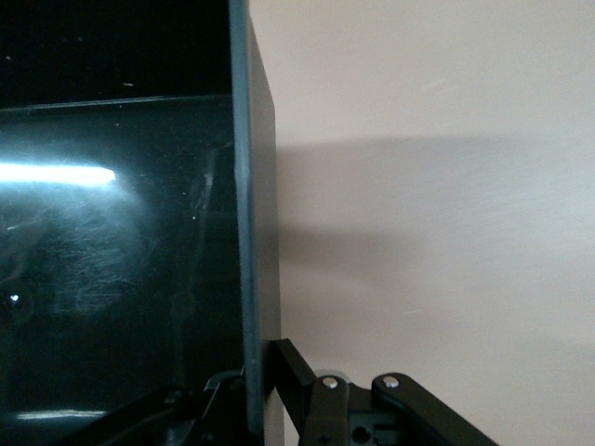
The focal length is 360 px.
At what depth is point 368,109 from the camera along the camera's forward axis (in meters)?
0.245

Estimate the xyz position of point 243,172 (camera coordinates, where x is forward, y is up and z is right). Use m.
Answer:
(0.087, 0.013, -0.014)

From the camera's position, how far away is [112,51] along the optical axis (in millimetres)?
142

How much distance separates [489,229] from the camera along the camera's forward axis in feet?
0.744

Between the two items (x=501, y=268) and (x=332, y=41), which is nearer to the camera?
(x=501, y=268)

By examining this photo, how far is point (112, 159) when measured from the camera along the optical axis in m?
0.191

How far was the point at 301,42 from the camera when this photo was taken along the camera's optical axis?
0.257m

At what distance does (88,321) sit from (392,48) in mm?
253

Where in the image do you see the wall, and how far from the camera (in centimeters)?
(251, 279), 9.2 centimeters

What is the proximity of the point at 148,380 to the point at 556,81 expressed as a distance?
11.69 inches

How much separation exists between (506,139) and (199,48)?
189mm

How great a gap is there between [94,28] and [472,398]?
0.916 ft

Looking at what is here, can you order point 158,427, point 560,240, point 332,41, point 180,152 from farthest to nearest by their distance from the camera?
point 332,41 > point 560,240 > point 180,152 > point 158,427

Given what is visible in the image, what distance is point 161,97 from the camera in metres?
0.187

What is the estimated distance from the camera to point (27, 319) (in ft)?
0.669

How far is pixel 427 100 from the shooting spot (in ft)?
0.772

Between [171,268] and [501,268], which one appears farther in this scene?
[501,268]

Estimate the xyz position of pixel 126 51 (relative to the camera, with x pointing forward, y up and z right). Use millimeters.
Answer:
(142, 69, -69)
